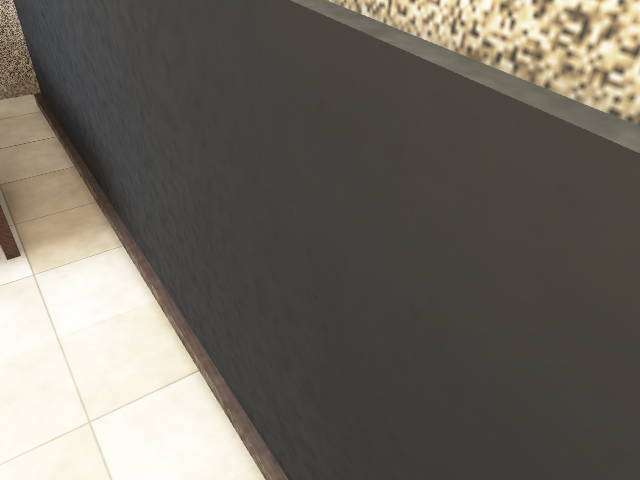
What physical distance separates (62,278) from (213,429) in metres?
1.09

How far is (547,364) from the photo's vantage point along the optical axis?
0.56 meters

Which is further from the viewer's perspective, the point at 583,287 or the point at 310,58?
the point at 310,58

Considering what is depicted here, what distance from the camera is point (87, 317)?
2162mm

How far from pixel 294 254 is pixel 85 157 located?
2.33 m

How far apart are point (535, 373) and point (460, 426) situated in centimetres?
19.8

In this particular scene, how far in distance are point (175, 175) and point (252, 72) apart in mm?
693

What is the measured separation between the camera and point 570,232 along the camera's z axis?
0.48 metres

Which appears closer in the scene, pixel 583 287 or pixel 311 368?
pixel 583 287

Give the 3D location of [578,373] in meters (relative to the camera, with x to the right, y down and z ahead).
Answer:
(0.268, 0.138, 0.530)

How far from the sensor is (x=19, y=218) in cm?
267.9

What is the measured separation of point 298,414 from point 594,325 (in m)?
0.94

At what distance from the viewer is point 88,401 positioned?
72.74 inches

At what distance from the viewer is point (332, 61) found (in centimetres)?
70.5

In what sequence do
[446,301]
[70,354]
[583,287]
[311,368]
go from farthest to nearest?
[70,354], [311,368], [446,301], [583,287]

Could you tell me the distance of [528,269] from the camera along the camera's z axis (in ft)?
1.77

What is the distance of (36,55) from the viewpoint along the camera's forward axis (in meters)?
3.21

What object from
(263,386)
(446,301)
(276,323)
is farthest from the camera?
(263,386)

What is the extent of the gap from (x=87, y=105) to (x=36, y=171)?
0.98 metres

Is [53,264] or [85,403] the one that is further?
[53,264]

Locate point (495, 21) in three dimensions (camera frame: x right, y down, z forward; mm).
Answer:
(183, -228, 534)

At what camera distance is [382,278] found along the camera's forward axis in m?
0.78

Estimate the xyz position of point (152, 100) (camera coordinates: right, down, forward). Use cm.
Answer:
(-48.0, -40.0, 146.5)
